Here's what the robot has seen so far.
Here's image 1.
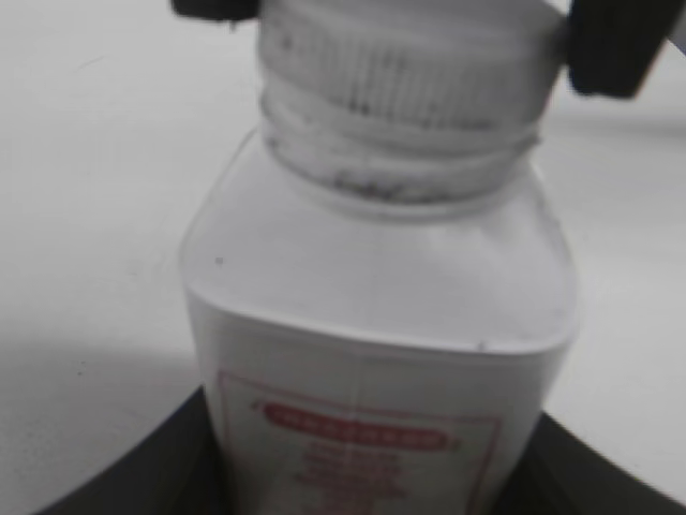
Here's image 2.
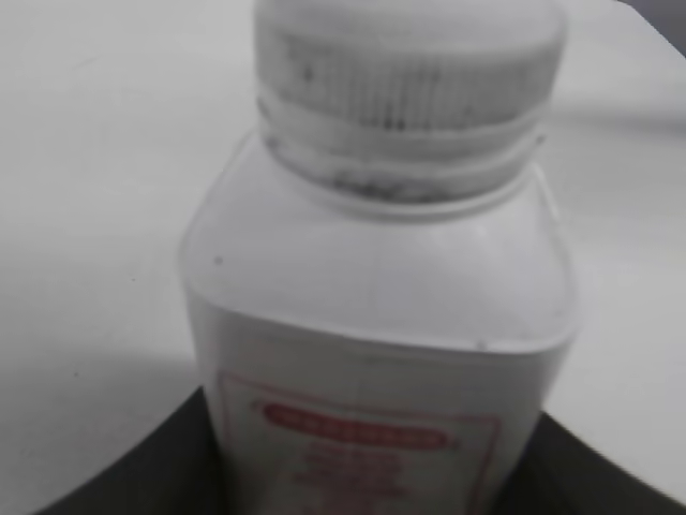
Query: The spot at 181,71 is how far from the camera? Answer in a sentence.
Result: From the lens, the spot at 181,71 is about 31.6 centimeters away.
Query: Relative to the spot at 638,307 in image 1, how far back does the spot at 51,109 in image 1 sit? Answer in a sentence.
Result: The depth offset of the spot at 51,109 in image 1 relative to the spot at 638,307 in image 1 is 8.2 centimeters.
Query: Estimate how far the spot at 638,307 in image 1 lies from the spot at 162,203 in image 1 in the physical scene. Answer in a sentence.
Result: The Euclidean distance from the spot at 162,203 in image 1 to the spot at 638,307 in image 1 measures 18.5 centimeters.
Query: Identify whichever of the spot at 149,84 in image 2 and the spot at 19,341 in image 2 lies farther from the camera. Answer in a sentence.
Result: Between the spot at 149,84 in image 2 and the spot at 19,341 in image 2, the more distant from the lens is the spot at 149,84 in image 2.
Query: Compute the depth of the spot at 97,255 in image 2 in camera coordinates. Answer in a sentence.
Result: Judging by eye, the spot at 97,255 in image 2 is 19.1 centimeters from the camera.
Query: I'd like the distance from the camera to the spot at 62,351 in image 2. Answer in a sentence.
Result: Judging by eye, the spot at 62,351 in image 2 is 15.8 centimeters from the camera.
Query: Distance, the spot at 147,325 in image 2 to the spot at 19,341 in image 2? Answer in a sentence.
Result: The distance separating the spot at 147,325 in image 2 and the spot at 19,341 in image 2 is roughly 3.6 centimeters.
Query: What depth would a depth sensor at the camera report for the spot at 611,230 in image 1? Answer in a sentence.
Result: The camera is separated from the spot at 611,230 in image 1 by 22.4 centimeters.
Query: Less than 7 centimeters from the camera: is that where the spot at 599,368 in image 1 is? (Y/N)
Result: N
